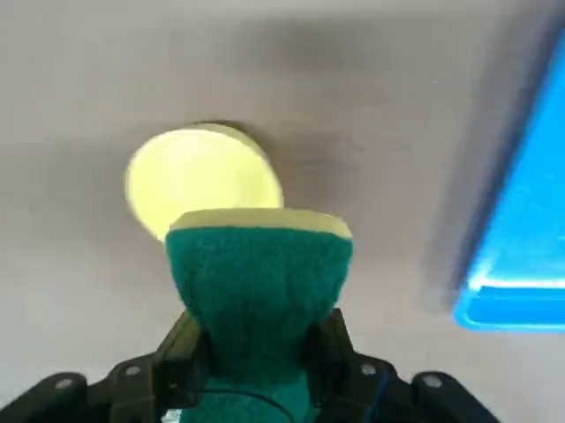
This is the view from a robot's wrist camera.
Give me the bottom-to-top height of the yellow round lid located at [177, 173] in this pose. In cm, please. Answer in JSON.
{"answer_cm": 4.4}
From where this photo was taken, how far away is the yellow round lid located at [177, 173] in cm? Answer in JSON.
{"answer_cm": 28.5}
